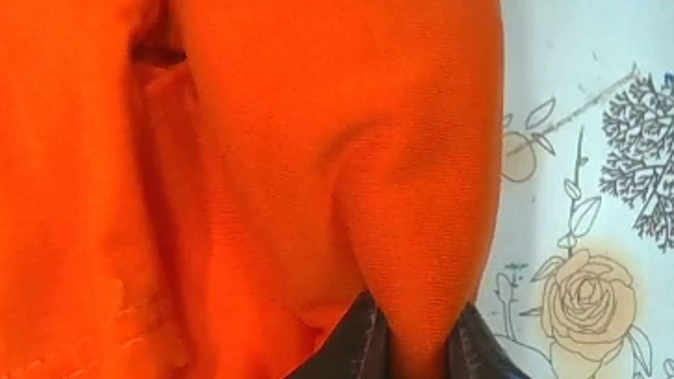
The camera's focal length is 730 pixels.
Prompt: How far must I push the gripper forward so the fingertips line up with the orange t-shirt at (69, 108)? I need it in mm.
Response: 32 millimeters

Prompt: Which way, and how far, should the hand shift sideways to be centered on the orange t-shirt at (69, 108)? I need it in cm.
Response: left by 7.2 centimeters

